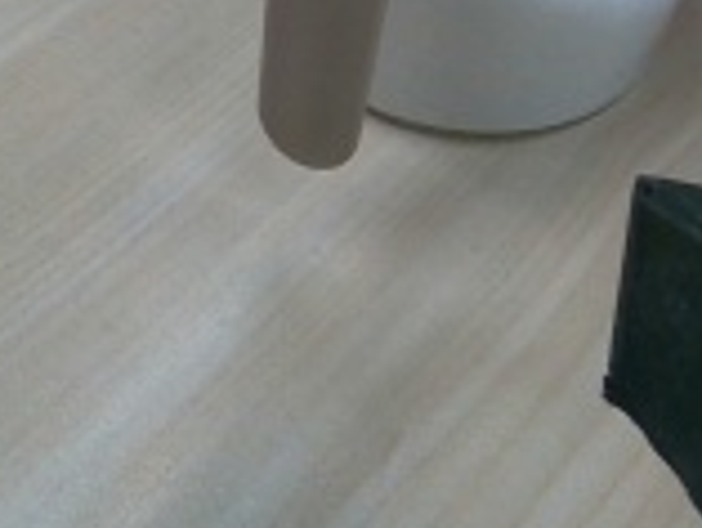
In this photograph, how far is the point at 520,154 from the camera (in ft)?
0.628

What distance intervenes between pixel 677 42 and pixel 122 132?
11.7 centimetres

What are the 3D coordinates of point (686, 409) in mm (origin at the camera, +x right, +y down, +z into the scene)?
(29, 13, 93)

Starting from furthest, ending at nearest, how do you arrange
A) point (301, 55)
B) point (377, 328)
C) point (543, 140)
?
point (543, 140)
point (377, 328)
point (301, 55)

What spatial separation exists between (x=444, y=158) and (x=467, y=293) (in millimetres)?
30

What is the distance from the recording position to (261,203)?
18.0cm

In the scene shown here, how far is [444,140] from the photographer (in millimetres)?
191

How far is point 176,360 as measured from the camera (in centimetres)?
16.0

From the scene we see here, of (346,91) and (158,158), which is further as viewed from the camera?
(158,158)

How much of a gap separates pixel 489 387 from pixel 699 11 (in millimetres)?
107

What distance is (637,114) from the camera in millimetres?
200

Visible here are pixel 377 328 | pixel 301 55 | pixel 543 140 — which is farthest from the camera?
pixel 543 140

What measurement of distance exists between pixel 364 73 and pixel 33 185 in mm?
73

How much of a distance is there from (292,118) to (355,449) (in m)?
0.052

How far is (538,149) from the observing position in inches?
7.56

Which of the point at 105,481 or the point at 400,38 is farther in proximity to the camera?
the point at 400,38

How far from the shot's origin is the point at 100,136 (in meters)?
0.185

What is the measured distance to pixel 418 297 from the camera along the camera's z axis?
0.171 meters

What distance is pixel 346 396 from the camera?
0.160 meters

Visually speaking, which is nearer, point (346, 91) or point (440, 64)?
point (346, 91)

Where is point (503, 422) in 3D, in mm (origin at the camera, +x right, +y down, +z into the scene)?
(23, 24, 160)

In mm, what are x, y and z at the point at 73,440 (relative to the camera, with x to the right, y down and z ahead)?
(-43, 28, 150)

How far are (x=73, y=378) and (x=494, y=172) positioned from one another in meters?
0.086
